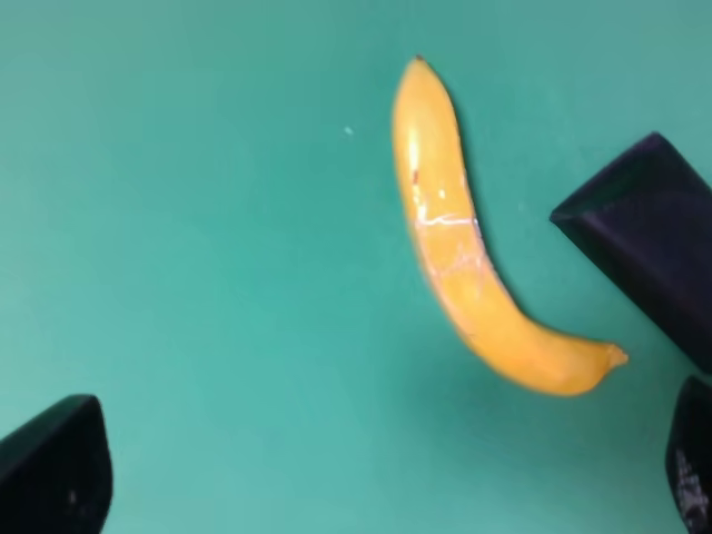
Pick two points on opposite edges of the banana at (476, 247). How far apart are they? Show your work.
Real size: about 16.8 cm
Endpoints: (393, 125), (576, 394)
Size in the image = sqrt((576 - 393)^2 + (394 - 125)^2) = 325 px
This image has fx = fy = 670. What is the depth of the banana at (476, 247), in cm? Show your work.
Distance from the camera = focal length * real size / size in the image = 670 * 16.8 / 325 = 34.6 cm
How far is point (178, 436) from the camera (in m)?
0.355
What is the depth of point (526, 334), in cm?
33.7
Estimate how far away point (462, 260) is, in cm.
33.4
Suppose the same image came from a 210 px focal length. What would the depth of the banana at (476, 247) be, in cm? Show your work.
Distance from the camera = focal length * real size / size in the image = 210 * 16.8 / 325 = 10.9 cm
